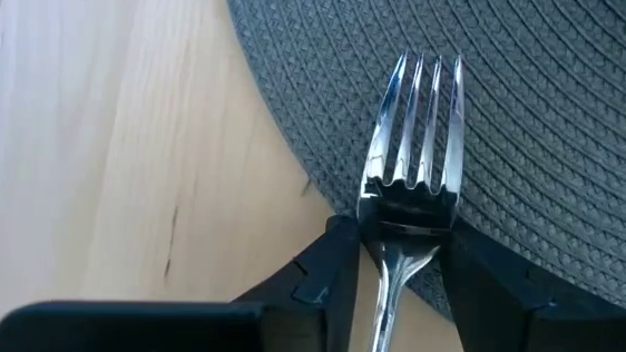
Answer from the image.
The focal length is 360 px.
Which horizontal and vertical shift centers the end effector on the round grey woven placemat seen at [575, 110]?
5.0 cm right; 3.7 cm up.
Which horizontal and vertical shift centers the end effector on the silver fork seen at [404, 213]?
0.3 cm right; 1.3 cm up.
